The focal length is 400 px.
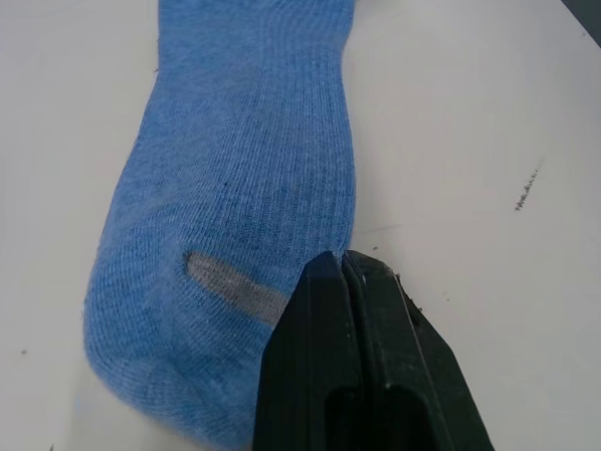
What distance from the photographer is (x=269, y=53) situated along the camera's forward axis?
148 millimetres

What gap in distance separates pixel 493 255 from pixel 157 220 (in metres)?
0.087

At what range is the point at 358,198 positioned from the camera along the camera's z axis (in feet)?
0.368

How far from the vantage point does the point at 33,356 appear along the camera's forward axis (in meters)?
0.102

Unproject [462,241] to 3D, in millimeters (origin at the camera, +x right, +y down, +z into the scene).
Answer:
(42, 4, 103)

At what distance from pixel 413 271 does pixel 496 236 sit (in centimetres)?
2.4

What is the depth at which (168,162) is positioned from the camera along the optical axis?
0.124 m

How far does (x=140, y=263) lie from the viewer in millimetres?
100

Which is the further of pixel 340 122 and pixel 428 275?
pixel 340 122

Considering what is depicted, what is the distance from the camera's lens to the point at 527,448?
7.5cm

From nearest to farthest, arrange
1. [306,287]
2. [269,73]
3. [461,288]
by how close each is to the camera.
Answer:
[306,287]
[461,288]
[269,73]

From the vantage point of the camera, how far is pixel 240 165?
11.4cm

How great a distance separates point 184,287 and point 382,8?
0.460 feet

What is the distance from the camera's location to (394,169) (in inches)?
4.59

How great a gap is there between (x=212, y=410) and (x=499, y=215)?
8.6 cm

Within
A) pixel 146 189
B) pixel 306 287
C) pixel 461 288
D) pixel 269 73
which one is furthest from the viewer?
pixel 269 73

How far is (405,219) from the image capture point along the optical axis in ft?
0.354

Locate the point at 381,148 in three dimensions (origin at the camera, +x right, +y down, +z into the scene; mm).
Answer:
(24, -23, 121)

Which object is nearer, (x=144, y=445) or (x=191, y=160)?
(x=144, y=445)

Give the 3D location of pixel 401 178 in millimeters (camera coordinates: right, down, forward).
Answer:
(29, -14, 115)

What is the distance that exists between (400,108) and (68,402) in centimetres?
12.3
